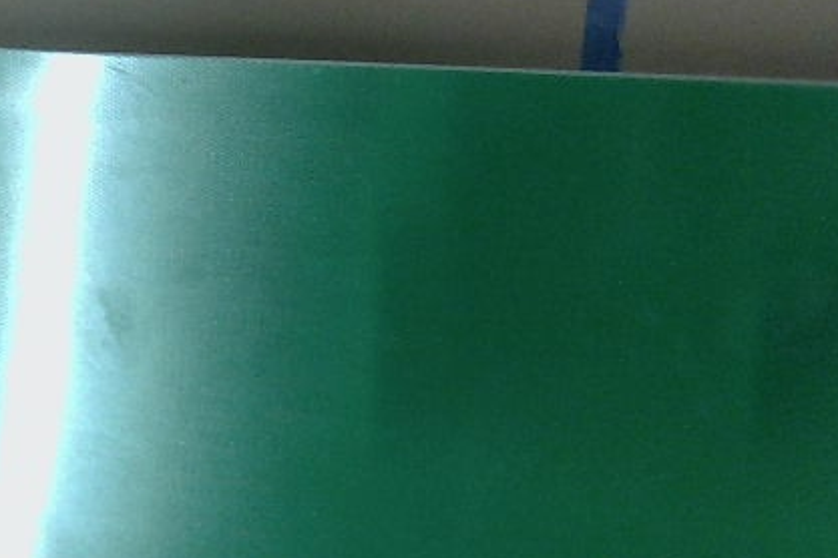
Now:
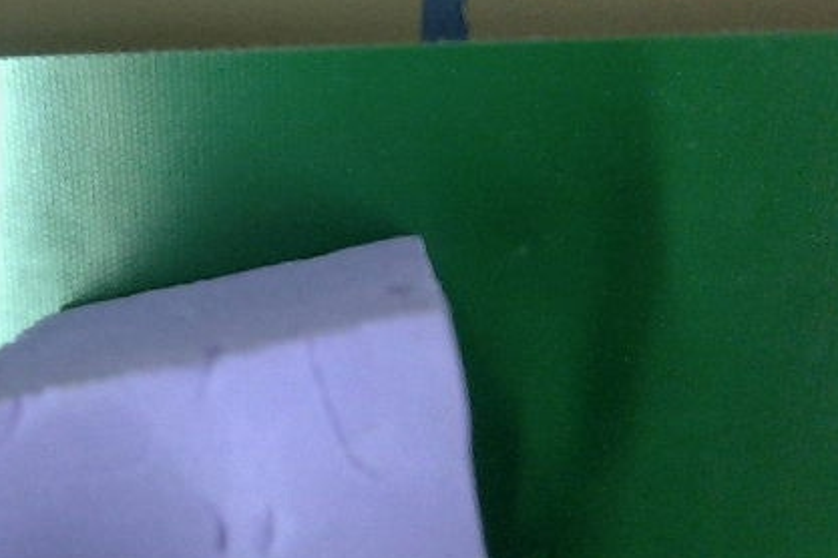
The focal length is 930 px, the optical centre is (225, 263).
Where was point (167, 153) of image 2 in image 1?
[403, 139]
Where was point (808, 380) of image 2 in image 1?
out of view
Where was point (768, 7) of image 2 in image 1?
out of view
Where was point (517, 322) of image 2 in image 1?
[656, 281]
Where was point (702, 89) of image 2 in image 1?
[812, 120]
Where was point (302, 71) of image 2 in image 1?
[512, 86]
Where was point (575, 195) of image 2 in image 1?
[709, 191]
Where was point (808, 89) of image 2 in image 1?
out of view
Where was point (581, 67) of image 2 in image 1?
[723, 98]
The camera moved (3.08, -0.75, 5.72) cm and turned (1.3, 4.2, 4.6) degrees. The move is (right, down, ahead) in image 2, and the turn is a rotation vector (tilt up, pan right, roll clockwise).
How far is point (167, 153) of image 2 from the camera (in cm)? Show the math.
In image 1: (403, 139)
Lens distortion: small
Corrected for the turn = (403, 139) rotated by (-1.3, -4.2, -4.6) degrees = (323, 151)
Disparity in x = 323 - 167 = 156 px
Pixels from centre = 323 - 225 = 98 px
Depth = (focal length * move right - pixels from centre * move ahead) / disparity = (930 * 3.08 - 98 * 5.72) / 156 = (2864.4 - 560.56) / 156 = 2303.84 / 156 = 14.8 cm
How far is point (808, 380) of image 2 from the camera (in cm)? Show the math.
In image 1: out of view, so can't triangulate
Depth by eye ≈ 13.6 cm
